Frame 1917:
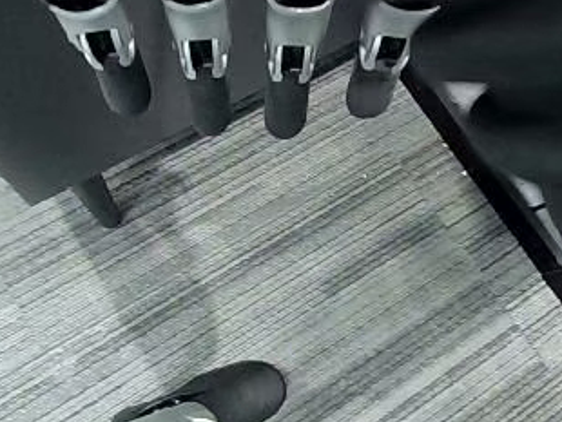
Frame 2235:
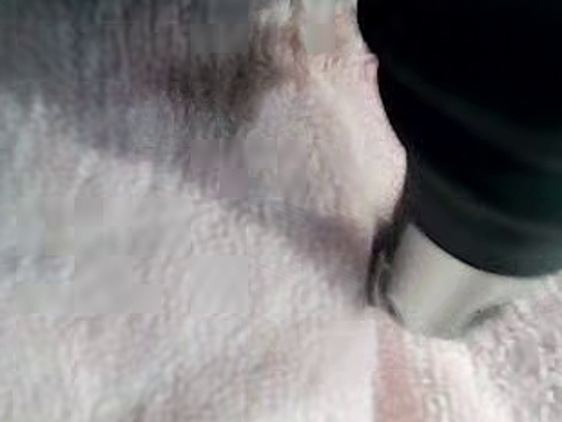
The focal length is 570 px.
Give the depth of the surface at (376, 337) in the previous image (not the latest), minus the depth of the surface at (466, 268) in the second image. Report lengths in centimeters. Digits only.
53.5
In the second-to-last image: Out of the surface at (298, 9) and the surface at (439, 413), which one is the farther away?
surface at (439, 413)
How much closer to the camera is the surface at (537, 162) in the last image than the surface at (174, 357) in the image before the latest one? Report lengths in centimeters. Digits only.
51.0
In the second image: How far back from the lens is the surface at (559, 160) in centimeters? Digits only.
6.1
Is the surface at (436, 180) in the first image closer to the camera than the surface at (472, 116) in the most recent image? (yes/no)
No.
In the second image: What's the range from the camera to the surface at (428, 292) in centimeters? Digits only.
8.3
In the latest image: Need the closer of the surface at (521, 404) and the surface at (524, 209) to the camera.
surface at (524, 209)
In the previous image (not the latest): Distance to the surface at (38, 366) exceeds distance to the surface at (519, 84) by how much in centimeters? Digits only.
48.5
